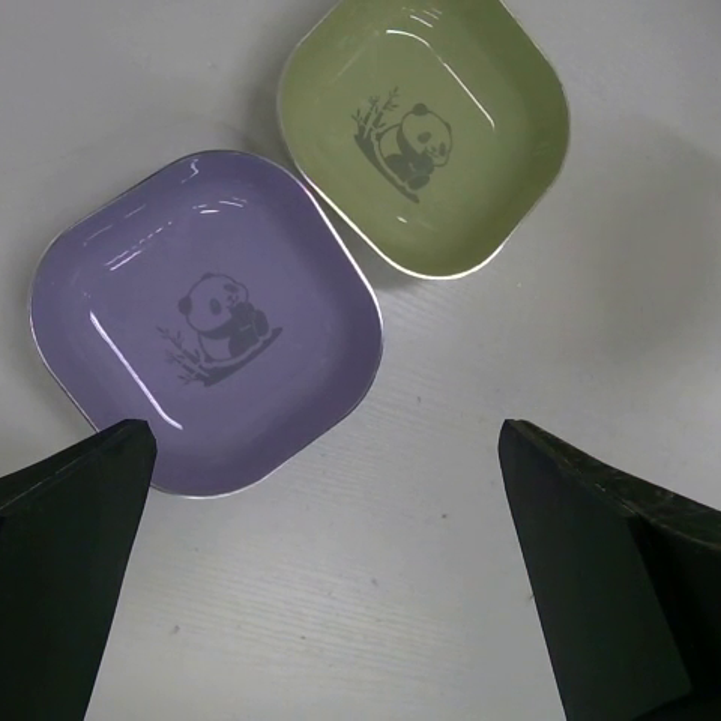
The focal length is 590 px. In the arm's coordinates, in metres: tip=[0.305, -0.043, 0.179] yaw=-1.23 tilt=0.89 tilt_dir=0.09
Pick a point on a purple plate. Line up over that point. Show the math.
Purple plate: at (208, 323)
Spot straight below the gripper: (242, 388)
Error right in the image ≈ -0.017 m
Error up in the image ≈ 0.034 m
Image right, in the arm's axes = (cos(yaw), sin(yaw)) = (cos(-1.23), sin(-1.23)) = (0.334, -0.942)
Image up, in the arm's axes = (-sin(yaw), cos(yaw)) = (0.942, 0.334)
Move = error right × image right + error up × image up = -0.017 × (0.334, -0.942) + 0.034 × (0.942, 0.334) = (0.026, 0.027) m
Goal = tip + move = (0.305, -0.043) + (0.026, 0.027) = (0.331, -0.016) m
Length of the move = √(0.026² + 0.027²) = 0.037 m
Lined up before moving (within 0.02 m)? 0.037 ≥ 0.02, so no
